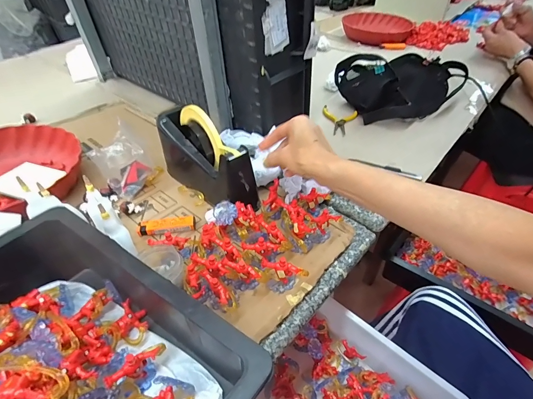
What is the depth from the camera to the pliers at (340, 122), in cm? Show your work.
Edges: (322, 110), (357, 116)
Real size across the line of sight ≈ 7.8 cm
Size in the image = √((357 - 322)² + (116 - 110)²) = 36 px
Focal length ≈ 310 px
Depth = focal length · real size / size in the image = 310 · 7.8 / 36 = 67.2 cm
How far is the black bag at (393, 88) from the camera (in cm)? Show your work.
Edges: (334, 81), (468, 78)
Real size across the line of sight ≈ 31.3 cm
Size in the image = √((468 - 334)² + (81 - 78)²) = 134 px
Depth = focal length · real size / size in the image = 310 · 31.3 / 134 = 72.4 cm
